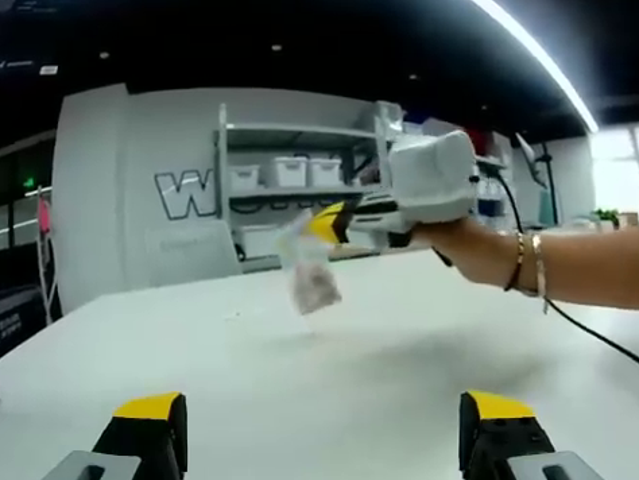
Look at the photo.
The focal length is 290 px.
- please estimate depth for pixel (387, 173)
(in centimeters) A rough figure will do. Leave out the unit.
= 269
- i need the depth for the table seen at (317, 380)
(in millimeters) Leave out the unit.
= 242
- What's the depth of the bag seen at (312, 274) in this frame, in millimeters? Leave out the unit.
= 328
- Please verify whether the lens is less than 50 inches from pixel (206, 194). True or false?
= false
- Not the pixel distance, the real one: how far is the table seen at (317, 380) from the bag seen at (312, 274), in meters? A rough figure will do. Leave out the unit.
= 0.13
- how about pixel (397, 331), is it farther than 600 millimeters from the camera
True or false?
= false
